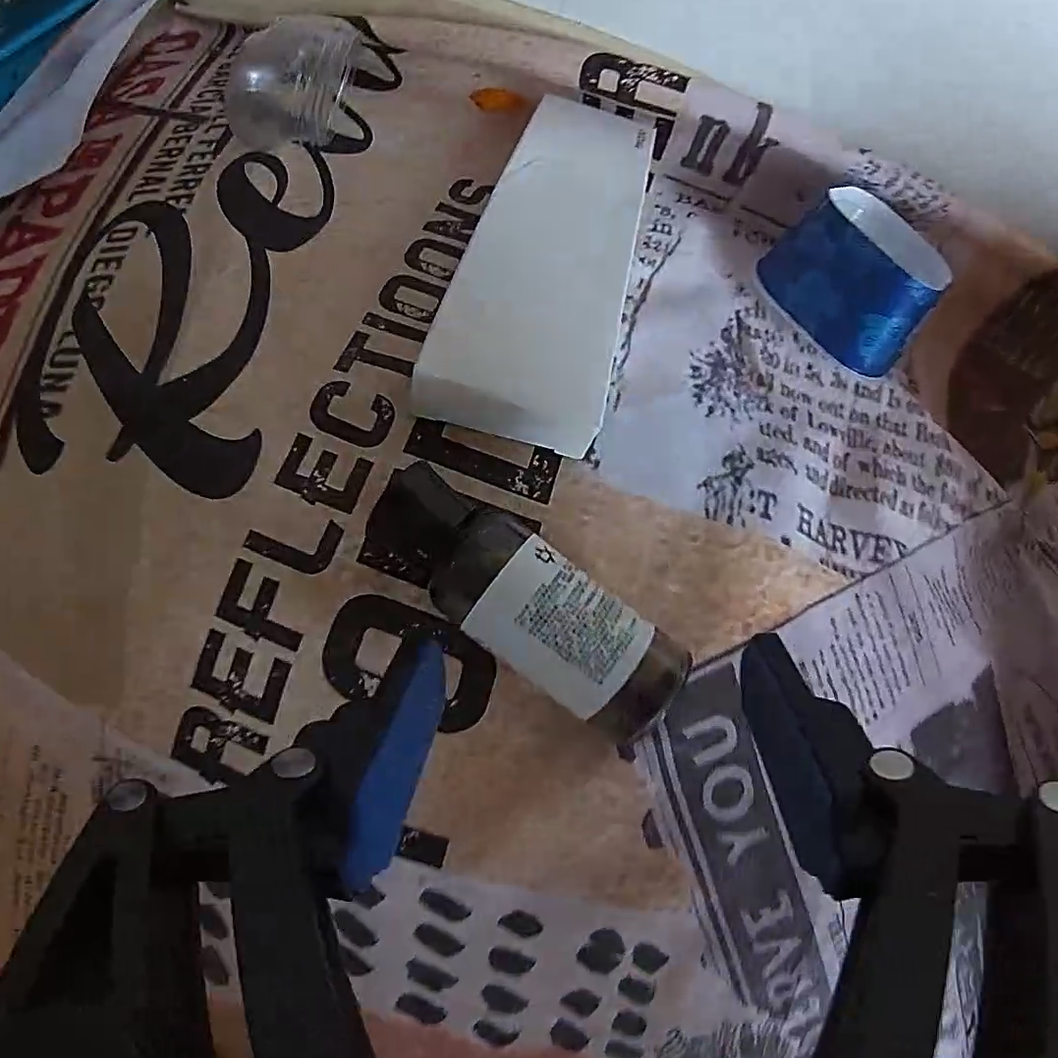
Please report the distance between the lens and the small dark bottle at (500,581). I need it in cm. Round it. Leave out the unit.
12
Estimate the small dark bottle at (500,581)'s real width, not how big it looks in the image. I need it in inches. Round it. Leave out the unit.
1
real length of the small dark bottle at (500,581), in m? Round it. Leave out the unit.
0.08
